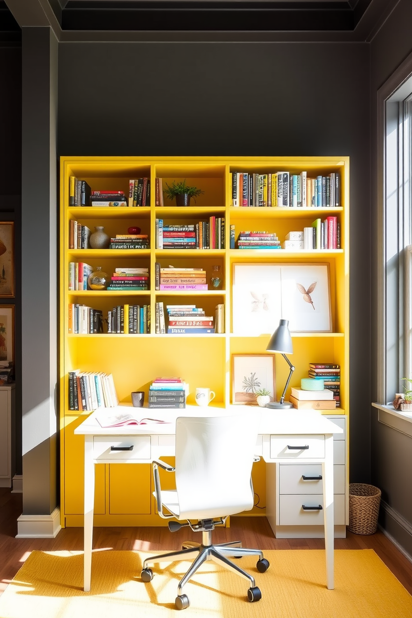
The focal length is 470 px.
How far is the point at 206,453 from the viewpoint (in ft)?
7.26

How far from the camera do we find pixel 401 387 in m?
3.07

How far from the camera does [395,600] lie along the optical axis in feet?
7.44

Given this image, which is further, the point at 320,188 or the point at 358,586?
the point at 320,188

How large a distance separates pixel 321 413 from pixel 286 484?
49cm

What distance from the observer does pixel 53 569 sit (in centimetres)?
259

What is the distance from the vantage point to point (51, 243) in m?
3.05

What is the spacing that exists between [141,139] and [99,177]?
40 centimetres

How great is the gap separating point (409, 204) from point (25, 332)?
8.47 feet

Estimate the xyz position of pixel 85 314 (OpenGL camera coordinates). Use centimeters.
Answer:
(-79, -3, -309)

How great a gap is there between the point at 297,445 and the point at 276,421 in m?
0.21

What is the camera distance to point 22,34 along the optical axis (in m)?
3.11

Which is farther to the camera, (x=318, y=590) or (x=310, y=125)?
(x=310, y=125)

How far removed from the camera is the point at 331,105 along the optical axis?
3.33 meters

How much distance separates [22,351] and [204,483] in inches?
59.0

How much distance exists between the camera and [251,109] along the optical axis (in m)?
3.32

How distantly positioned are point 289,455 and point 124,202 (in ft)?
6.16

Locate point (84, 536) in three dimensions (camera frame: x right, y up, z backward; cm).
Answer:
(-62, -117, -244)

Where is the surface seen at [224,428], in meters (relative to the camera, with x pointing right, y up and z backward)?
(0.09, -0.55, -2.20)

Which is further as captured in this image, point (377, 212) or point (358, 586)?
point (377, 212)

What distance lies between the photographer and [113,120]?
332 cm
